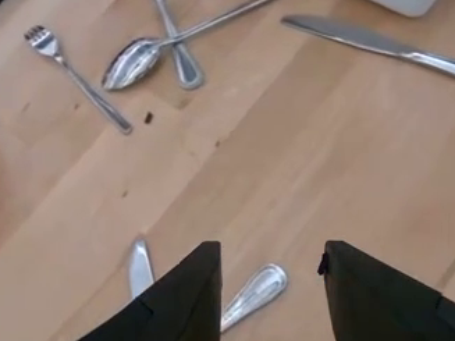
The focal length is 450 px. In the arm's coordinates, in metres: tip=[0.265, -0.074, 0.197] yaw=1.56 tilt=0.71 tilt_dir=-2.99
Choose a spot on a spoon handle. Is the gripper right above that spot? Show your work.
Spoon handle: at (252, 295)
Spot straight below the gripper: (287, 320)
Gap right in the picture ≈ -0.023 m
Gap up in the picture ≈ 0.017 m
Picture right, in the arm's axes = (cos(yaw), sin(yaw)) = (cos(1.56), sin(1.56)) = (0.011, 1.000)
Picture up, in the arm's axes = (-sin(yaw), cos(yaw)) = (-1.000, 0.011)
Move = gap right · picture right + gap up · picture up = -0.023 · (0.011, 1.000) + 0.017 · (-1.000, 0.011) = (-0.017, -0.023) m
New position = tip + move = (0.265, -0.074) + (-0.017, -0.023) = (0.248, -0.097) m
Length of the move = √((-0.017)² + (-0.023)²) = 0.029 m
Lined up (within 0.02 m)? 0.029 ≥ 0.02, so no
